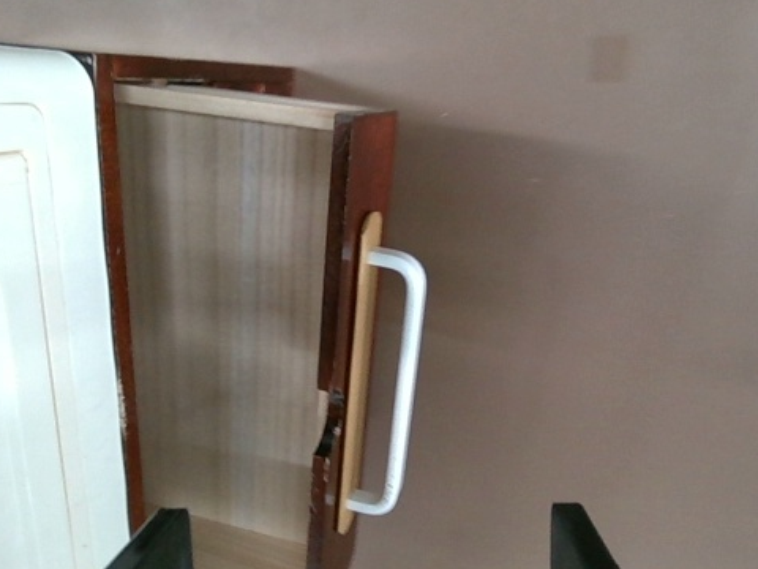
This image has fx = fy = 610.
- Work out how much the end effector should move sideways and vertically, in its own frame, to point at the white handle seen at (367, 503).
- left: 1.5 centimetres and down: 11.4 centimetres
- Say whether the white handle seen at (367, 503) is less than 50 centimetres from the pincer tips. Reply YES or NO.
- YES
